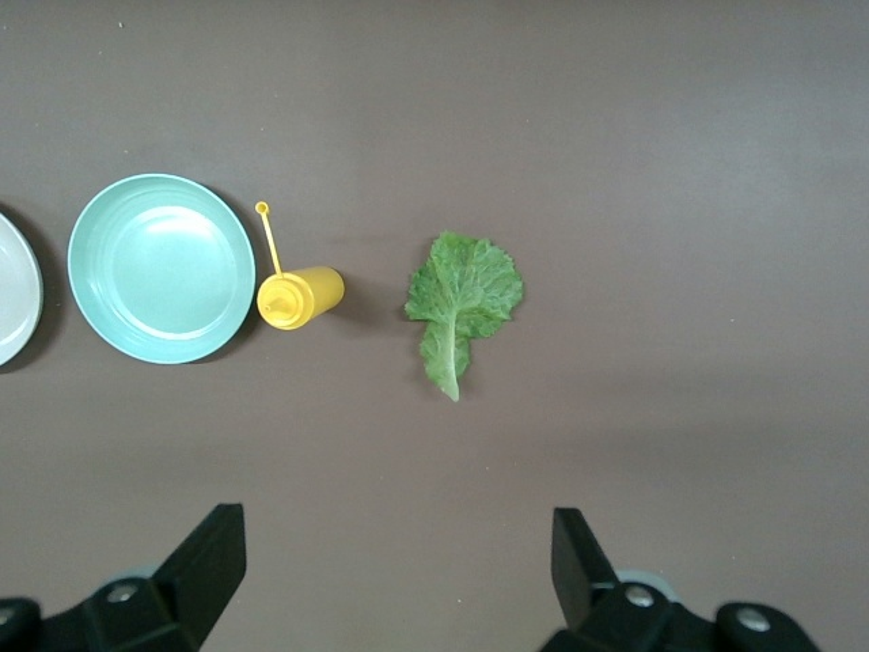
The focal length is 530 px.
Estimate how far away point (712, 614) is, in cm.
61.9
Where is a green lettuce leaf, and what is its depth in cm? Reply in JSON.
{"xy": [466, 291], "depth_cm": 55.2}
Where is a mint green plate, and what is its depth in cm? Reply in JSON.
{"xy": [160, 254], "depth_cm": 56.6}
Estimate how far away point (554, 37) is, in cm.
53.1
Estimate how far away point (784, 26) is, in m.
0.525
